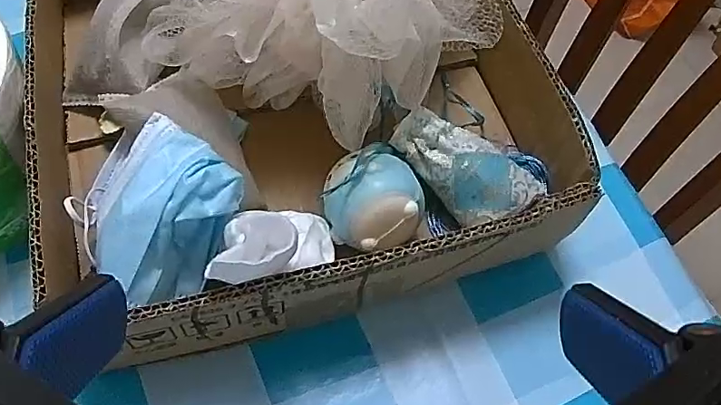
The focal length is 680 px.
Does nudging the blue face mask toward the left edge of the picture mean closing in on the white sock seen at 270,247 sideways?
No
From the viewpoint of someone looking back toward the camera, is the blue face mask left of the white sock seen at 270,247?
No
